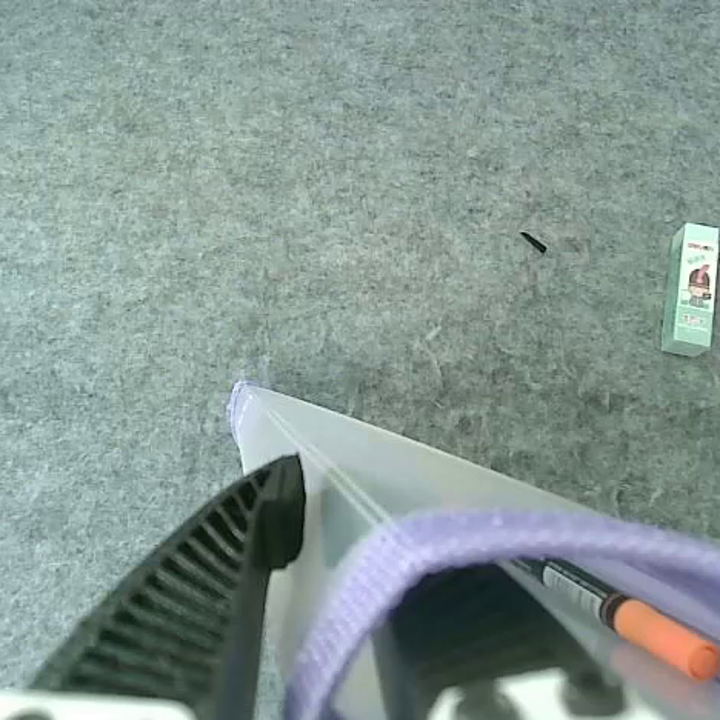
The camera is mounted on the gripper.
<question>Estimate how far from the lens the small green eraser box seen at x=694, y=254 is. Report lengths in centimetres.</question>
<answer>28cm, roughly.</answer>
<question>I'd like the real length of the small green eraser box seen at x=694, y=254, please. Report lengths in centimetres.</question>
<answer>Best guess, 5cm.</answer>
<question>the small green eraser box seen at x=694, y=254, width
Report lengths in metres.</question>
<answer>It measures about 0.02m.</answer>
